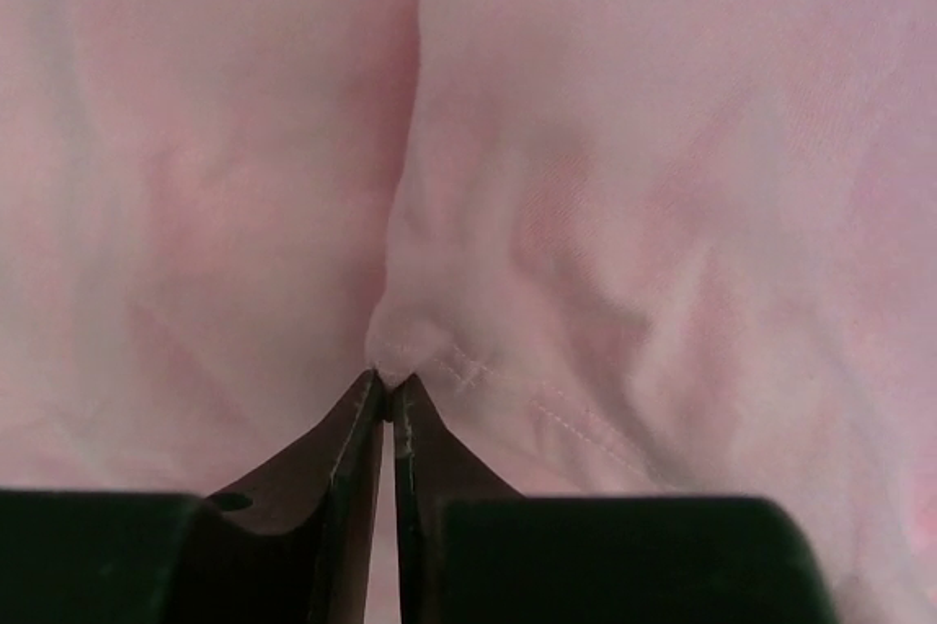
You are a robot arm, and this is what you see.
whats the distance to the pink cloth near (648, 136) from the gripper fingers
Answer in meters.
Around 0.080m
